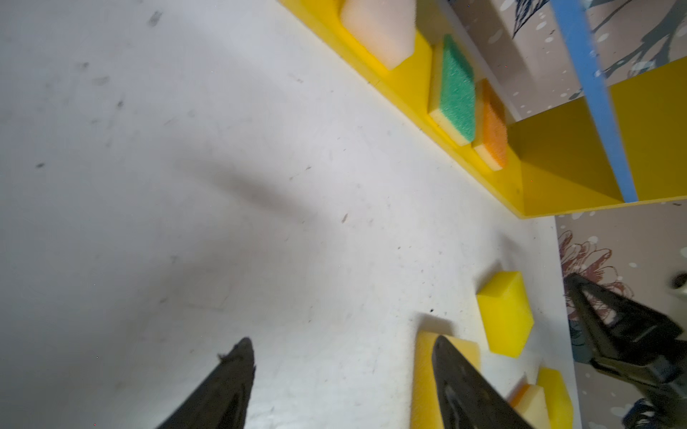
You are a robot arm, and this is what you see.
Nudge the orange-topped sponge at <490, 143> a little leftward in the picture: are the white sponge at <380, 21> and the orange-topped sponge at <490, 143> then further apart or closer together?
Answer:
closer together
Suppose the yellow sponge at <502, 297> stays put and the white sponge at <380, 21> gets nudged away from it. Seen from the camera, does the white sponge at <380, 21> slide left or right?
Answer:
left
